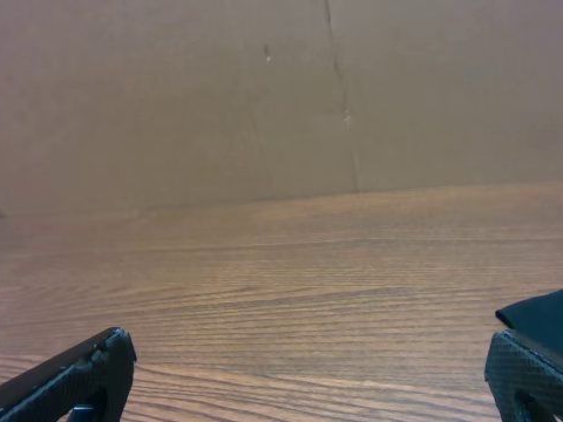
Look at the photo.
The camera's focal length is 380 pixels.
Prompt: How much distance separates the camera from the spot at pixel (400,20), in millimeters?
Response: 491 millimeters.

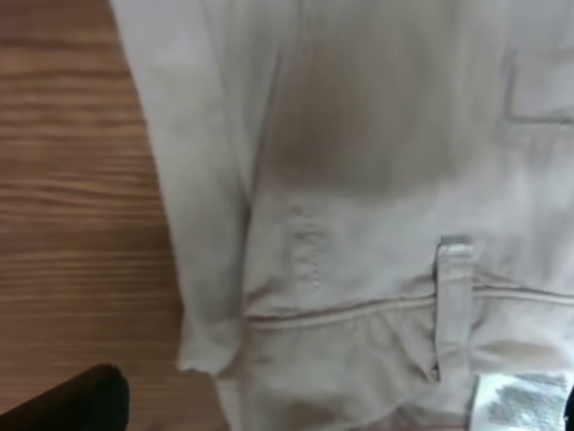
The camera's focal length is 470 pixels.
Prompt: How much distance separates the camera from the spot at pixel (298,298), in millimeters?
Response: 144 millimeters.

